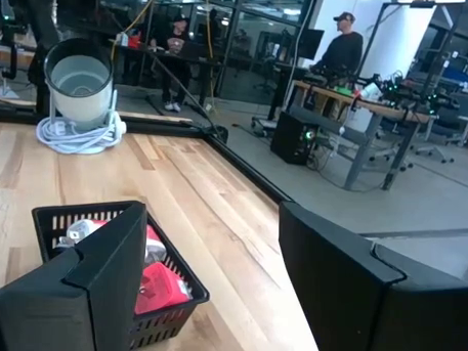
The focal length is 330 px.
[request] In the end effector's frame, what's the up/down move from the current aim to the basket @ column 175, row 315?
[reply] down 14.2 cm
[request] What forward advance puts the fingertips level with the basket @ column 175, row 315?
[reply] 10.4 cm
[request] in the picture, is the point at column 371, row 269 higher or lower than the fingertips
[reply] lower
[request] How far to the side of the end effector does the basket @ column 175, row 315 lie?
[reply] left 2.1 cm
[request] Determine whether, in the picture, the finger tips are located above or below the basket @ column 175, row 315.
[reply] above
